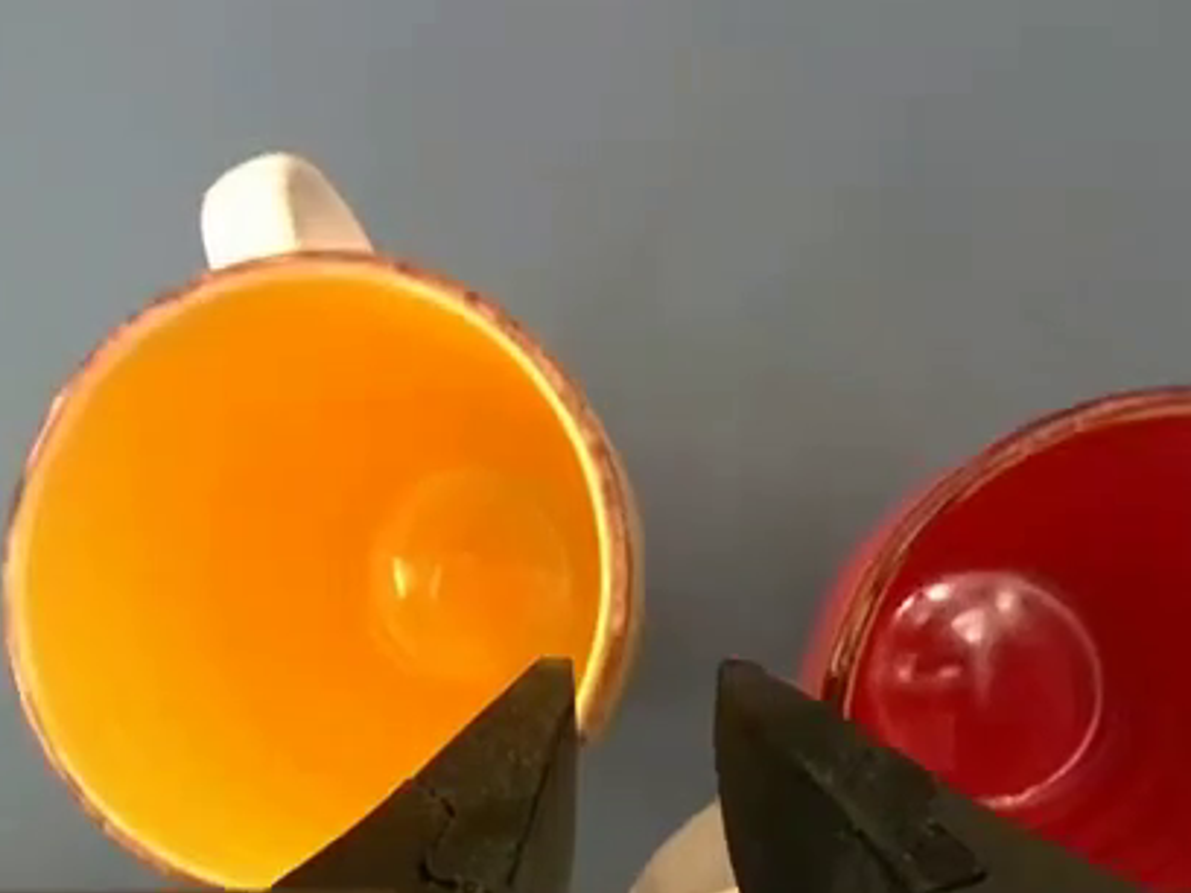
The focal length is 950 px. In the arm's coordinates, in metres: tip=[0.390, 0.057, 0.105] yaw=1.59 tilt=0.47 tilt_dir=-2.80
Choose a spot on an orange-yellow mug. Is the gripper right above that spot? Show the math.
Orange-yellow mug: at (223, 538)
Going straight down, the gripper lands at: (681, 664)
Error right in the picture ≈ -0.073 m
Error up in the picture ≈ 0.023 m
Picture right, in the arm's axes = (cos(yaw), sin(yaw)) = (cos(1.59), sin(1.59)) = (-0.019, 1.000)
Picture up, in the arm's axes = (-sin(yaw), cos(yaw)) = (-1.000, -0.019)
Move = error right * picture right + error up * picture up = -0.073 * (-0.019, 1.000) + 0.023 * (-1.000, -0.019) = (-0.022, -0.073) m
Goal = tip + move = (0.390, 0.057) + (-0.022, -0.073) = (0.368, -0.016) m
Length of the move = sqrt((-0.022)^2 + (-0.073)^2) = 0.076 m
Lined up (within 0.02 m)? 0.076 >= 0.02, so no
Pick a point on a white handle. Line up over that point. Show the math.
White handle: at (275, 214)
Going straight down, the gripper lands at: (681, 664)
Error right in the picture ≈ -0.059 m
Error up in the picture ≈ 0.073 m
Picture right, in the arm's axes = (cos(yaw), sin(yaw)) = (cos(1.59), sin(1.59)) = (-0.019, 1.000)
Picture up, in the arm's axes = (-sin(yaw), cos(yaw)) = (-1.000, -0.019)
Move = error right * picture right + error up * picture up = -0.059 * (-0.019, 1.000) + 0.073 * (-1.000, -0.019) = (-0.072, -0.060) m
Goal = tip + move = (0.390, 0.057) + (-0.072, -0.060) = (0.318, -0.003) m
Length of the move = sqrt((-0.072)^2 + (-0.060)^2) = 0.094 m
Lined up before moving (within 0.02 m)? 0.094 >= 0.02, so no
